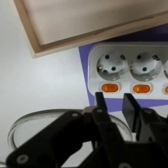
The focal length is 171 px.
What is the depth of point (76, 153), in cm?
33.2
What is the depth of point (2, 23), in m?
0.243
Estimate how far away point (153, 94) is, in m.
0.232
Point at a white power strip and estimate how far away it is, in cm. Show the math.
Position in the image: (93, 75)
Endpoints: (159, 100), (159, 42)
Span in pixels = 100 - 42 = 58 px
Real span ~ 7.7 cm
Distance = focal length * real span / span in pixels = 171 * 7.7 / 58 = 22.7 cm
